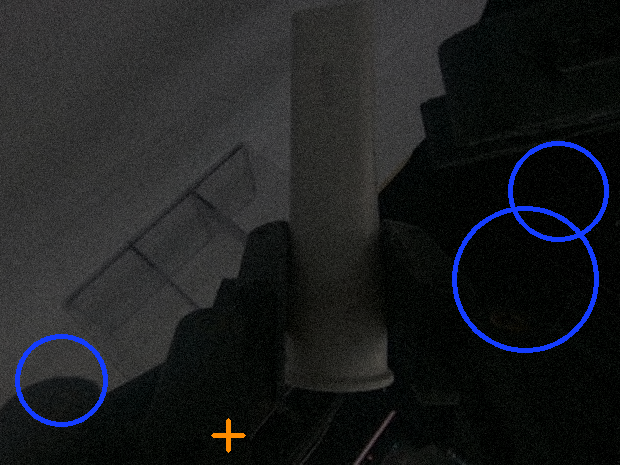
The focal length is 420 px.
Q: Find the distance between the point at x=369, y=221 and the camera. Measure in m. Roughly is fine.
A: approximately 0.09 m
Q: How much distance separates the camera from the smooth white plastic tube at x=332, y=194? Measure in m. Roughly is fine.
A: approximately 0.09 m
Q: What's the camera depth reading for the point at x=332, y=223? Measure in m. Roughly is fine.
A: approximately 0.09 m
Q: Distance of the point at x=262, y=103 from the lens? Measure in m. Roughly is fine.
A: approximately 0.23 m
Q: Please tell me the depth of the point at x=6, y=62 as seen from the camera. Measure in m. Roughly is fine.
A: approximately 0.12 m
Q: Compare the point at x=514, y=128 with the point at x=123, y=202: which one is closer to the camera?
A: the point at x=514, y=128
